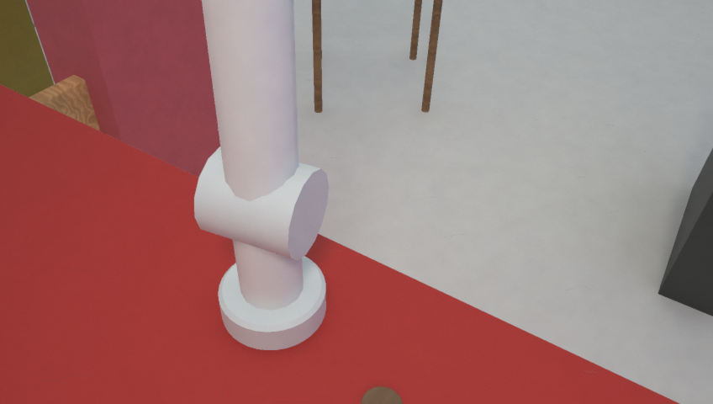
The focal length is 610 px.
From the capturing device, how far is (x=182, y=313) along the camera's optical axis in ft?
1.908

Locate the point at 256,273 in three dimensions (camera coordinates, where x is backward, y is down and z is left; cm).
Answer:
(-51.4, 6.0, 8.5)

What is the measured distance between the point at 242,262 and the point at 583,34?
252.3 cm

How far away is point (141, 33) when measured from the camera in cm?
142.1

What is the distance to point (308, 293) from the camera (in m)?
0.559

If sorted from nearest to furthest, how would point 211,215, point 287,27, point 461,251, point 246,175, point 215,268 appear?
point 287,27
point 246,175
point 211,215
point 215,268
point 461,251

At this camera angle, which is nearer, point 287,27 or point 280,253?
point 287,27

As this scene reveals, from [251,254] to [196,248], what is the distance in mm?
170

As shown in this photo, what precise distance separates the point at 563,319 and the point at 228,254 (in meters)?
1.089

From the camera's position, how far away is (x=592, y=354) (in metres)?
1.415

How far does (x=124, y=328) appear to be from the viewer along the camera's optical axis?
56.7 cm

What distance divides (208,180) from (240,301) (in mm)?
134

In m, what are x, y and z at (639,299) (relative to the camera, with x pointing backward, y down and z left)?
(-1.544, 0.246, -0.716)

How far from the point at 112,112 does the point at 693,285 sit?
1456 millimetres

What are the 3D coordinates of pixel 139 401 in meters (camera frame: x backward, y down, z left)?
(-0.512, 0.167, 0.181)

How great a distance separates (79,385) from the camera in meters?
0.521

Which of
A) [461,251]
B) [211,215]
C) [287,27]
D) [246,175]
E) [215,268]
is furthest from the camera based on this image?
[461,251]

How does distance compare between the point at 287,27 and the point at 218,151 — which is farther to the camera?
the point at 218,151

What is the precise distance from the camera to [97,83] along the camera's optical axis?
140.5 centimetres

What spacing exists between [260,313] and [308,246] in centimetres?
8.5

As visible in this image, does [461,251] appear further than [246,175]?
Yes

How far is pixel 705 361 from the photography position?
55.49 inches

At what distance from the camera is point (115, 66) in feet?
4.564
